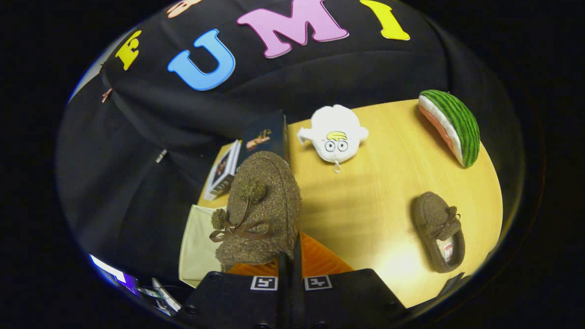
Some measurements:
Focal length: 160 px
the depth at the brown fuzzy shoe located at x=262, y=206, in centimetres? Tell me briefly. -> It's 12.8 centimeters away.
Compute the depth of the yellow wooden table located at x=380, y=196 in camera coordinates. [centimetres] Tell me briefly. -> Maybe 34.3 centimeters.
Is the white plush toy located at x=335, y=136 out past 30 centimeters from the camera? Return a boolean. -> true
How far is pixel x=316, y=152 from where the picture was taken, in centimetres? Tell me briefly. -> 53.4 centimeters or so.
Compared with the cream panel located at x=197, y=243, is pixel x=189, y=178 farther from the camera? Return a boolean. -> true
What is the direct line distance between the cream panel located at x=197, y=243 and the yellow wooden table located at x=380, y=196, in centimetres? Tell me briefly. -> Around 48.3 centimeters, point to point.
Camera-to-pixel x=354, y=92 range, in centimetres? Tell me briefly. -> Approximately 63.5 centimeters.
